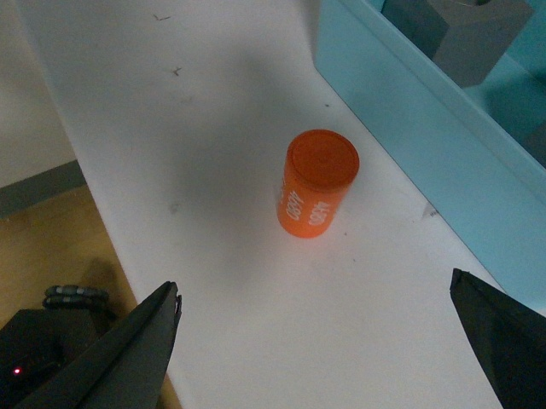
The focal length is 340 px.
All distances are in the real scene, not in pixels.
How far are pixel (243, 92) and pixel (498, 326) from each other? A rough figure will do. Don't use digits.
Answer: Three hundred millimetres.
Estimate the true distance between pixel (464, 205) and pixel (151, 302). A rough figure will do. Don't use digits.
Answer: Two hundred forty-four millimetres.
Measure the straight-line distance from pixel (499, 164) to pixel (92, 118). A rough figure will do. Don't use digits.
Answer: Three hundred twenty-two millimetres.
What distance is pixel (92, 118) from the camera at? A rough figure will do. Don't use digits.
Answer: Three hundred four millimetres.
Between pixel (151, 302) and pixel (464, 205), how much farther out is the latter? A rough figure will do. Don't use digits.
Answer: One hundred sixty-seven millimetres.
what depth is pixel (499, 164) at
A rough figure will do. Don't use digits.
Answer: Two hundred eight millimetres.
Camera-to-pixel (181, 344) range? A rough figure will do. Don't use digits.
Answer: Two hundred twenty-seven millimetres.
